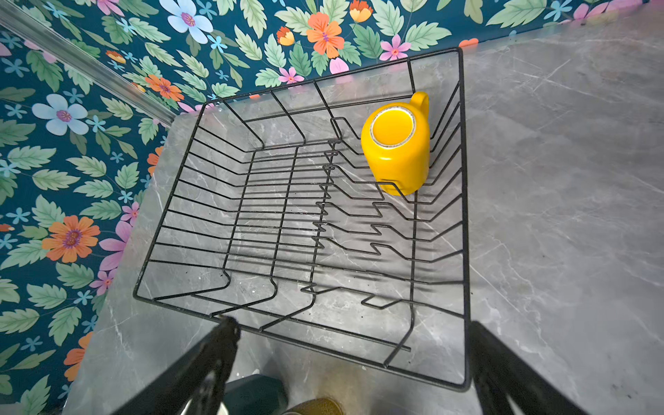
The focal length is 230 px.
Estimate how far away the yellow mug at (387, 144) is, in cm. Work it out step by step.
True span: about 7.4 cm
Opposite edges: (361, 145), (429, 143)
Span in the image = sqrt((429 - 361)^2 + (145 - 143)^2) = 68 px
Depth = focal length * true span / span in the image = 230 * 7.4 / 68 = 25.0 cm
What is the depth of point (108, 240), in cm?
62.3
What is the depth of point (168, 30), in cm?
48.0
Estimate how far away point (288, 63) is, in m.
0.512
